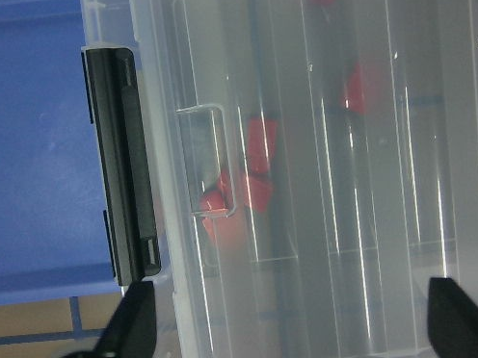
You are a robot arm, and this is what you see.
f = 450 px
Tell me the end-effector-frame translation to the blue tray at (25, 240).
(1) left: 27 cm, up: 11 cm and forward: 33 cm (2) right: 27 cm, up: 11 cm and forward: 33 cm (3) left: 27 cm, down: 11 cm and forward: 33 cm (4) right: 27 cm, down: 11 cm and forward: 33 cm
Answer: 3
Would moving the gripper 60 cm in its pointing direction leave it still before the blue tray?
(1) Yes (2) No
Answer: 2
